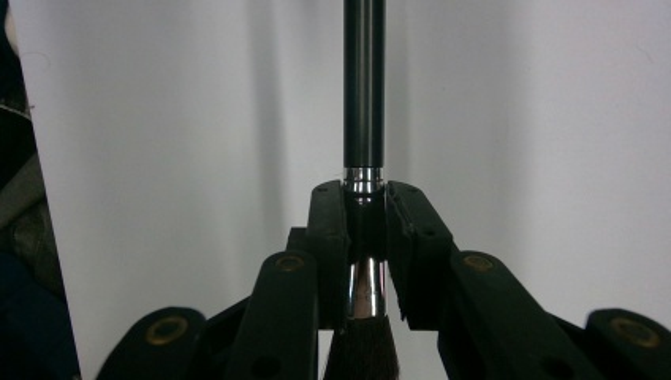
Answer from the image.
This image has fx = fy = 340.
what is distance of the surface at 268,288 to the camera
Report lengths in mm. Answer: Roughly 63 mm.
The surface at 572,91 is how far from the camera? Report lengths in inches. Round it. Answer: That's 7 in.
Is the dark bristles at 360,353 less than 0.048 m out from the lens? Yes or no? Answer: no
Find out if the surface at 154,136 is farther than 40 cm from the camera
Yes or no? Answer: no
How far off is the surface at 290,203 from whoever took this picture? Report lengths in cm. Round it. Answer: I'd estimate 18 cm.
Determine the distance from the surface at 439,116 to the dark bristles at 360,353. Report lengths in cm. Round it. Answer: Approximately 13 cm.
